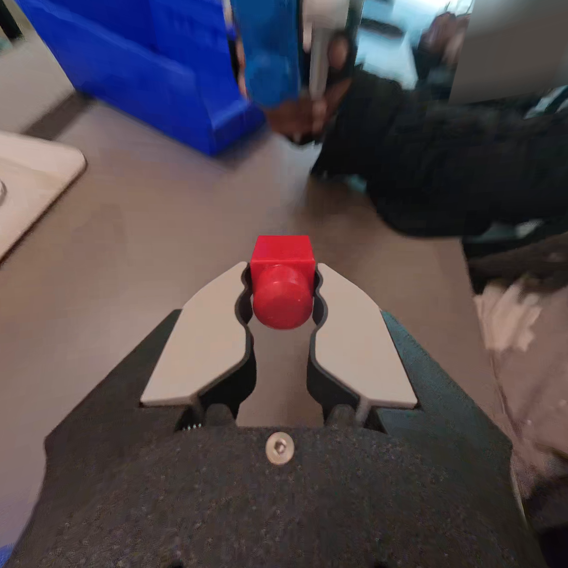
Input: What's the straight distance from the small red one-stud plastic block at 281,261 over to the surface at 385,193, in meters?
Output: 0.282
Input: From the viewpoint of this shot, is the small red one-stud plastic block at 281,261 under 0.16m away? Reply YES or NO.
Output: YES
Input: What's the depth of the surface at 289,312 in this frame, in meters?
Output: 0.104
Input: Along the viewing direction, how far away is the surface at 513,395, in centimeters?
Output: 24.1
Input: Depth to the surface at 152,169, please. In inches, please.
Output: 12.4
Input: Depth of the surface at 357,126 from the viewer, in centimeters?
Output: 27.7
